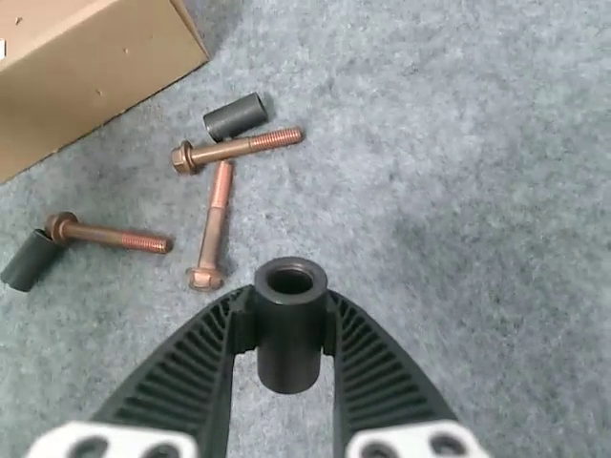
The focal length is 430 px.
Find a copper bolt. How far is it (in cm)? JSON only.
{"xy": [62, 226], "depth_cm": 25.2}
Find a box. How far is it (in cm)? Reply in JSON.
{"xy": [83, 59], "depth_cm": 23.9}
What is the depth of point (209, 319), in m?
0.112
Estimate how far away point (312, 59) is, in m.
0.268
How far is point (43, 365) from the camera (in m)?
0.244
